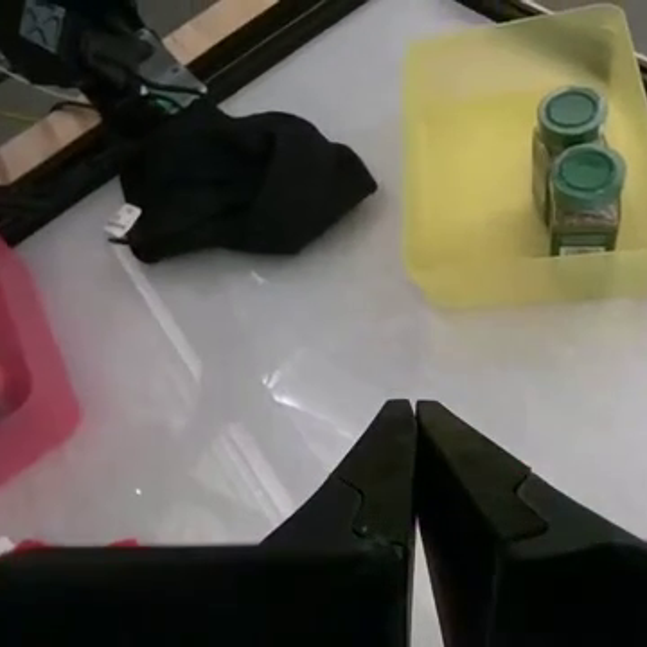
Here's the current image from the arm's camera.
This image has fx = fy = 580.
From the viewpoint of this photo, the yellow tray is 54.3 cm away.
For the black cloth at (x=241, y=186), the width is 12.0 cm.
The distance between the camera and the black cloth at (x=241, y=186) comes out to 51.2 cm.
